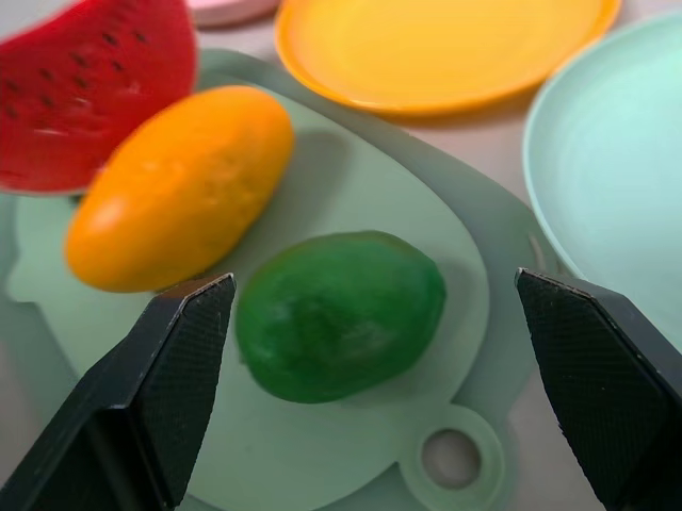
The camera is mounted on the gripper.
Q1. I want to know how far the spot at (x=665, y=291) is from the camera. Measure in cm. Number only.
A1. 14.3

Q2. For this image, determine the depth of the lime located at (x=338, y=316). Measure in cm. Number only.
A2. 12.1

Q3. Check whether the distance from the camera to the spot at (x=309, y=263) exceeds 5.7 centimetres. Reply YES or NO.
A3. YES

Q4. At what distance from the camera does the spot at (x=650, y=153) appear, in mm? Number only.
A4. 173

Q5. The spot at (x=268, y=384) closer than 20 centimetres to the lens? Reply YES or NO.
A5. YES

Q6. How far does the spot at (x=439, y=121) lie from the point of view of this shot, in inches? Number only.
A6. 8.2

